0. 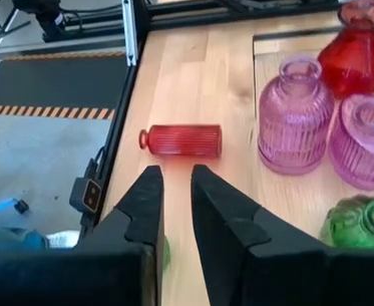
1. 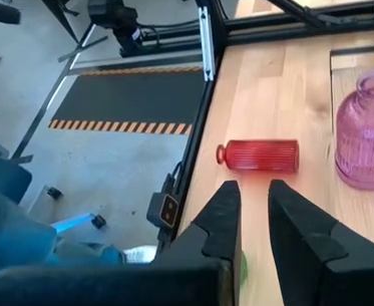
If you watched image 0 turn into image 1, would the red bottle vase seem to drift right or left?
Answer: right
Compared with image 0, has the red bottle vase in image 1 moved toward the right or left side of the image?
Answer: right
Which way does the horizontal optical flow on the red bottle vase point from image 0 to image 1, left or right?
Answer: right
